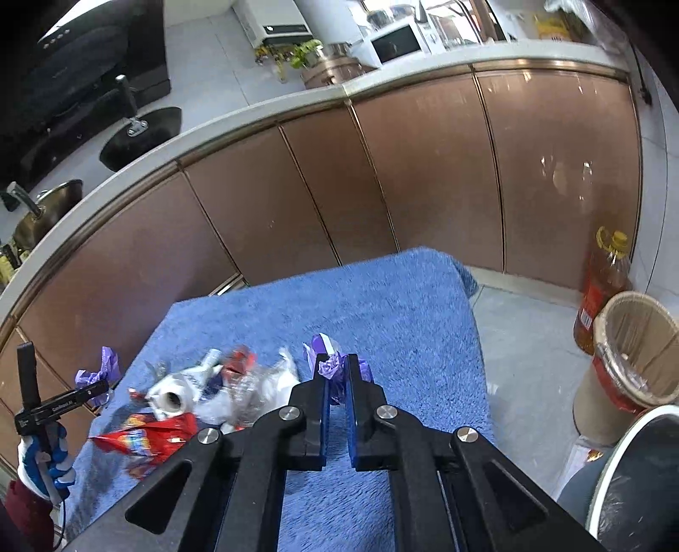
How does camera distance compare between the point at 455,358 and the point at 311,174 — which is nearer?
the point at 455,358

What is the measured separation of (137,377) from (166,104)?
1126 mm

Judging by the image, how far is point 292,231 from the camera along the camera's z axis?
0.71 m

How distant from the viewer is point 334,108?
0.69 metres

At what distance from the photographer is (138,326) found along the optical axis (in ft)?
1.57

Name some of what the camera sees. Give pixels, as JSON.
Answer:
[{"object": "purple scrap", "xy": [335, 367]}]

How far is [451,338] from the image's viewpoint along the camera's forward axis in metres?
0.21

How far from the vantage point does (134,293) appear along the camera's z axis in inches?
18.15

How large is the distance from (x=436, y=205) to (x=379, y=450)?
2.823 ft

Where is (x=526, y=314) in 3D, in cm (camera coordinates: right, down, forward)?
(62.5, 6.2, 68.8)

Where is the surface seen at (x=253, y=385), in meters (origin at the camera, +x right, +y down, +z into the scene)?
(-0.065, 0.072, 0.191)

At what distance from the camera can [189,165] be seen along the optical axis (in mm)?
480

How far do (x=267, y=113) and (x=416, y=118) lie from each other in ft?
1.40

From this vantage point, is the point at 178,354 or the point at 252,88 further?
the point at 252,88

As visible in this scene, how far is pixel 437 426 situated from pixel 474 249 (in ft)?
2.59

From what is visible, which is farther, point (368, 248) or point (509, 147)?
point (368, 248)

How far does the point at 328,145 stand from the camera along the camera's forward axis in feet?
2.35

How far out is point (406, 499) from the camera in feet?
0.14
